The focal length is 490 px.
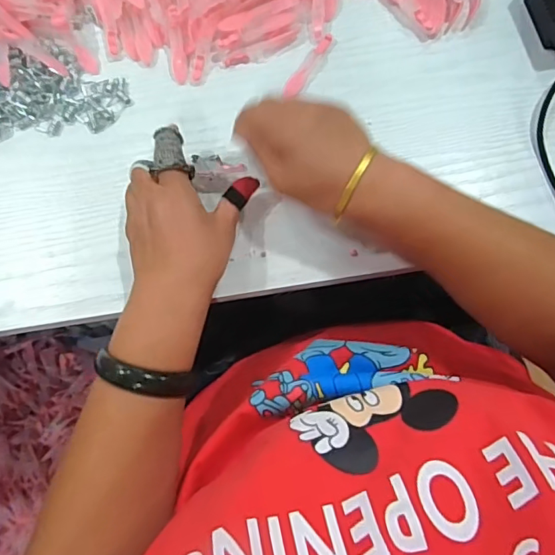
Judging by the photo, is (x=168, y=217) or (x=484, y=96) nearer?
(x=168, y=217)

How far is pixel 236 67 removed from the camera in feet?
1.418

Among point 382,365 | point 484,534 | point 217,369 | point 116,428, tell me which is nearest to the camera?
point 484,534

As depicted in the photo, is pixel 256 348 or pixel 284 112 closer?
pixel 284 112

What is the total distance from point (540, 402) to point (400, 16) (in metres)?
0.347

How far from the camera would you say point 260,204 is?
404 millimetres

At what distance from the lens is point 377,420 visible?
0.304 metres

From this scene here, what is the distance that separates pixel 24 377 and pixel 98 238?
76.8cm

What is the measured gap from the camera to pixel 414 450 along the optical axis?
0.908ft

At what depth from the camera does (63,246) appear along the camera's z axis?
0.404 meters

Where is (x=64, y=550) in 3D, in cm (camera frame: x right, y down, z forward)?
(-12.6, 15.6, 31.1)

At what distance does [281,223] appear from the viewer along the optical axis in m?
0.401

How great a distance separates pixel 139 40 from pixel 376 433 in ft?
1.287

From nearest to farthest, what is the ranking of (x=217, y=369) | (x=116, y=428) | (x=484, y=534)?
(x=484, y=534), (x=116, y=428), (x=217, y=369)

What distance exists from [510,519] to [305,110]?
0.260 meters

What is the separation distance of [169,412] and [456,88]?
353mm

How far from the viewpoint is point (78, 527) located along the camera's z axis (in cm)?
31.4

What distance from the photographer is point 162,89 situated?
43.0cm

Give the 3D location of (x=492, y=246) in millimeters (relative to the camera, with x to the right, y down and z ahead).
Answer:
(144, -24, 328)

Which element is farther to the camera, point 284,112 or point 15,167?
point 15,167

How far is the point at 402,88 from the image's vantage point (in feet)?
1.376

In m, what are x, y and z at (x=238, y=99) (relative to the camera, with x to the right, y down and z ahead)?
(-0.036, -0.166, 0.426)

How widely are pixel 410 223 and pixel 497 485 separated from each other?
161 millimetres
